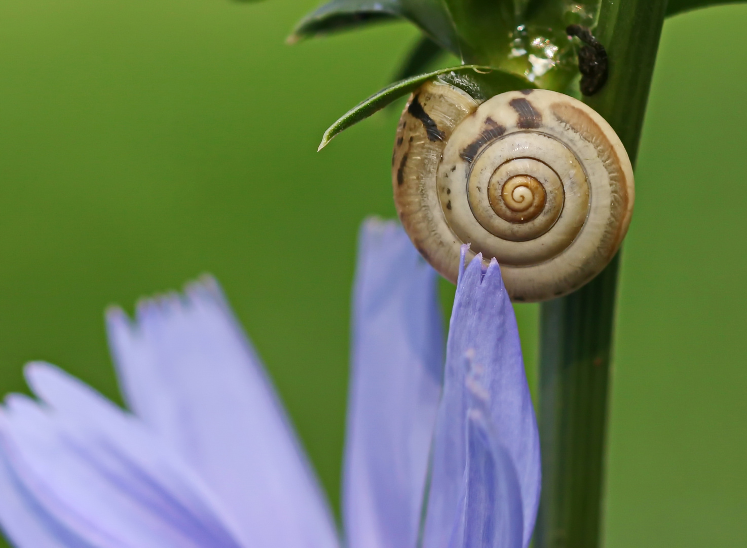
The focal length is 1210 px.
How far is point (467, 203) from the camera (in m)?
0.07
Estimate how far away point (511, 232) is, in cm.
6.8
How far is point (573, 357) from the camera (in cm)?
7.0
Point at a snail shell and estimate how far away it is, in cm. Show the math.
Position in the image: (513, 186)
Edges: (397, 141), (625, 229)
Size in the image = √((625 - 397)² + (229 - 141)²) = 244 px
Real size ≈ 1.4 cm
Distance from the camera = focal length · real size / size in the image = 1210 · 1.4 / 244 = 6.9 cm
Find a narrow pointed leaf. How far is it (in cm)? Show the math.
Position in the image: (412, 83)
Edges: (324, 132), (523, 78)
Size in the image = √((523 - 324)² + (132 - 78)²) = 206 px
Real size ≈ 1.1 cm
Distance from the camera = focal length · real size / size in the image = 1210 · 1.1 / 206 = 6.5 cm
